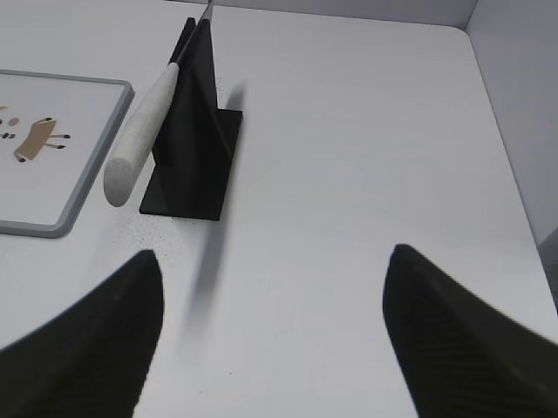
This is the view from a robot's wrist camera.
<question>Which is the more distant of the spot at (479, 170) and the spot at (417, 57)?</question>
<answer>The spot at (417, 57)</answer>
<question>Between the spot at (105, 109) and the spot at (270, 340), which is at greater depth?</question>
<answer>The spot at (105, 109)</answer>
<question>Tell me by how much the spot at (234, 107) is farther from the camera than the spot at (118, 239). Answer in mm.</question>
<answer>About 119mm</answer>
